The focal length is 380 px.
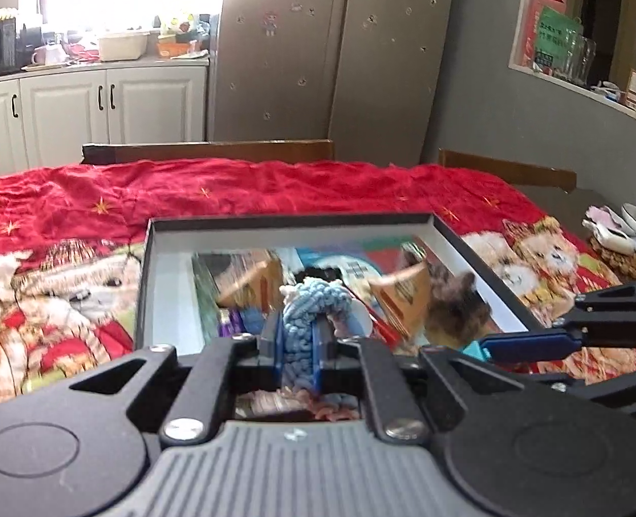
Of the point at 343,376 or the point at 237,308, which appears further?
the point at 237,308

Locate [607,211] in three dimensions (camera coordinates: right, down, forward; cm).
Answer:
(65.8, -9.0, 66.4)

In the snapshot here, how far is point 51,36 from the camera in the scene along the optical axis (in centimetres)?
127.6

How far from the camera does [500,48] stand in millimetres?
1139

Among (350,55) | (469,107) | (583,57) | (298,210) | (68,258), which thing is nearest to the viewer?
(68,258)

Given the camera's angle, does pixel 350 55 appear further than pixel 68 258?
Yes

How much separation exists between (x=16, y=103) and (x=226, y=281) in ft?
5.553

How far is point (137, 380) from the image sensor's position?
76 millimetres

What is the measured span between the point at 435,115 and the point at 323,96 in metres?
0.560

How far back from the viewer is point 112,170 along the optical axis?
0.472m

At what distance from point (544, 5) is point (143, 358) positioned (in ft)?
4.819

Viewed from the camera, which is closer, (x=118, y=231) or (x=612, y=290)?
(x=612, y=290)

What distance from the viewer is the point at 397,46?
4.216 ft

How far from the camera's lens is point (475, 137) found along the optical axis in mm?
1359

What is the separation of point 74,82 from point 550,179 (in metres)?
1.818

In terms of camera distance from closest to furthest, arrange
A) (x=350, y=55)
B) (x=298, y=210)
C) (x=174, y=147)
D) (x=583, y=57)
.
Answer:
(x=298, y=210), (x=174, y=147), (x=583, y=57), (x=350, y=55)

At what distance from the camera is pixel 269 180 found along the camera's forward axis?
51.9 centimetres

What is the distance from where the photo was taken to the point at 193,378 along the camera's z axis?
82 mm

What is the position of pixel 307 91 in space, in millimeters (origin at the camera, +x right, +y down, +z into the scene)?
(-35, -611, 1293)

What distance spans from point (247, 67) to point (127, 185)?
918 millimetres

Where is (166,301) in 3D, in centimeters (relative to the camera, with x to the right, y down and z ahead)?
(-12.8, 3.8, 30.1)

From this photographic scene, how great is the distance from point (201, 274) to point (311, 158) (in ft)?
1.298

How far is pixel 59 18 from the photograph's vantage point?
135.0 centimetres
